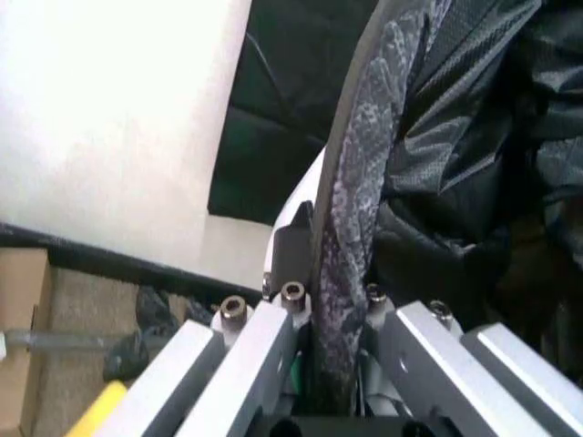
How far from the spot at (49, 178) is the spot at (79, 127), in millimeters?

85 mm.

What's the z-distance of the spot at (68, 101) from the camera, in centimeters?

33.3 cm.

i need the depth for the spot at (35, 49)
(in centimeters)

30.2 cm.

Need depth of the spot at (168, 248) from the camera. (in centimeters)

46.9 cm.

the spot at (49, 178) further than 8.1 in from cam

Yes.

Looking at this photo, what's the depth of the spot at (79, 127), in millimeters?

352 mm.

